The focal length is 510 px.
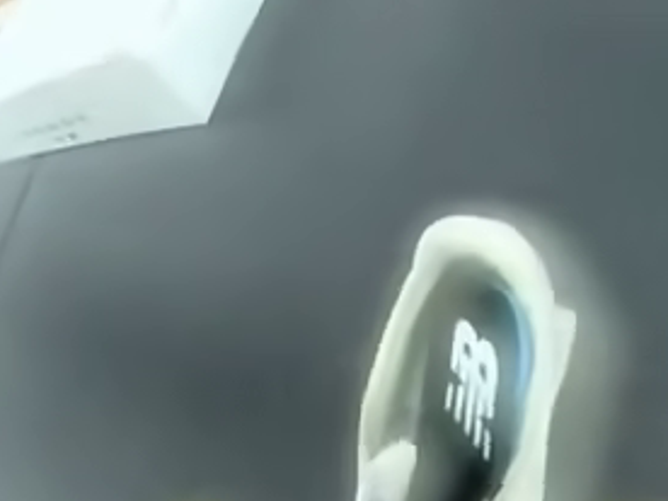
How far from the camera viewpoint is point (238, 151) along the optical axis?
40.2cm

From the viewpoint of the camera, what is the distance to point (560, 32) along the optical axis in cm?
34.1

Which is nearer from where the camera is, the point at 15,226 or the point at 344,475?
the point at 344,475

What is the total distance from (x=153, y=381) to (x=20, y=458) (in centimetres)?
19.3

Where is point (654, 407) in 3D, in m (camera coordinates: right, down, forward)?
(0.175, 0.082, 0.231)

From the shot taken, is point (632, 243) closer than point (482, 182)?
Yes

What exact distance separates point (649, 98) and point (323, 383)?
0.968 ft

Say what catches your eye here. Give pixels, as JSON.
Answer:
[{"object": "shoe", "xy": [451, 451]}]

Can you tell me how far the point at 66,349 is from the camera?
1.322ft

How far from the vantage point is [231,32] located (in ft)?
1.444

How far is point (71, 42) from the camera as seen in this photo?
16.11 inches

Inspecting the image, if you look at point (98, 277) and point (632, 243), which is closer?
point (632, 243)

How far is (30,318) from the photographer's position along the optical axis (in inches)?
17.30

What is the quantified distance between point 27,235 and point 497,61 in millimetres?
483

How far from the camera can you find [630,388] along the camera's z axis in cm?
24.0

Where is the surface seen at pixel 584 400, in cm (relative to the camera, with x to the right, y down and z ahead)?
(13.6, 8.0, 24.7)

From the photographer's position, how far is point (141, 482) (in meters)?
0.329

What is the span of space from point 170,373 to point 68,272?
17.1 centimetres
